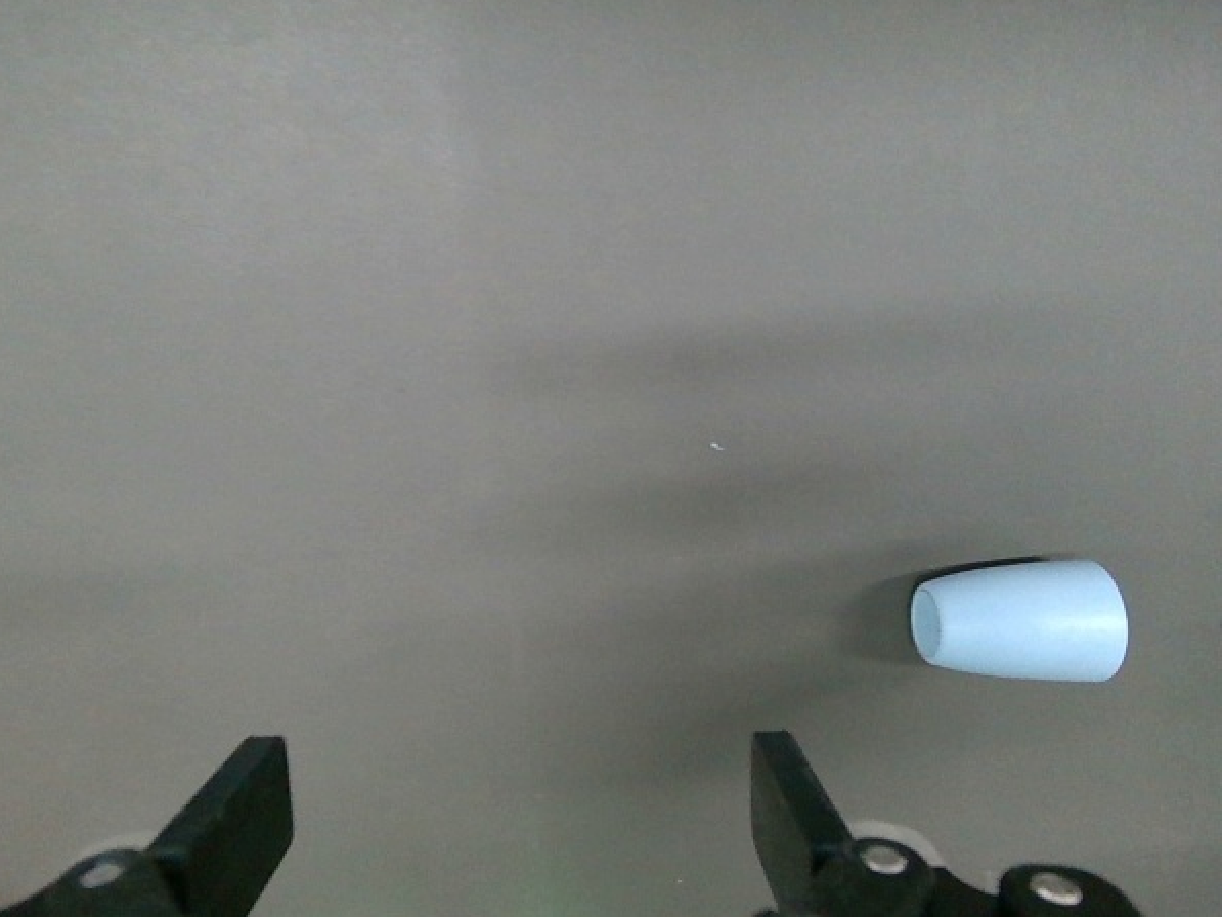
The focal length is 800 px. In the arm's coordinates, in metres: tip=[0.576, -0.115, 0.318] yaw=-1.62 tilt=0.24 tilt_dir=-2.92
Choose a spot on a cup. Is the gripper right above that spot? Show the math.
Cup: pixel (1046, 621)
Where the gripper would land: (517, 418)
Error right in the image: about 0.313 m
Error up in the image: about -0.125 m
Image right, in the arm's axes = (cos(yaw), sin(yaw)) = (cos(-1.62), sin(-1.62)) = (-0.049, -0.999)
Image up, in the arm's axes = (-sin(yaw), cos(yaw)) = (0.999, -0.049)
Move = error right * image right + error up * image up = 0.313 * (-0.049, -0.999) + (-0.125) * (0.999, -0.049) = (-0.140, -0.307) m
Target = tip + move = (0.576, -0.115) + (-0.140, -0.307) = (0.436, -0.422) m
Length of the move = sqrt((-0.140)^2 + (-0.307)^2) = 0.337 m
Lined up (within 0.02 m)? 0.337 >= 0.02, so no
